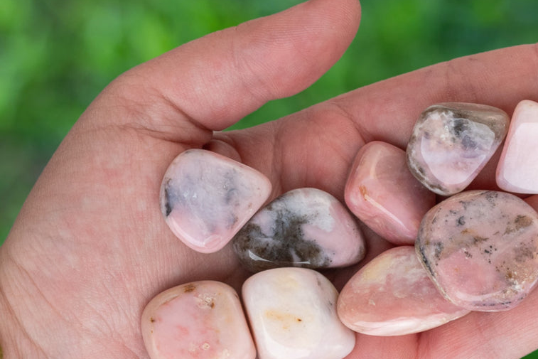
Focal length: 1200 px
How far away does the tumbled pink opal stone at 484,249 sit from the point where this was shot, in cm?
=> roughly 26.8cm
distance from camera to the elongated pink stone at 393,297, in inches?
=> roughly 10.7in
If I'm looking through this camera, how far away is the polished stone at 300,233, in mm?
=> roughly 282mm
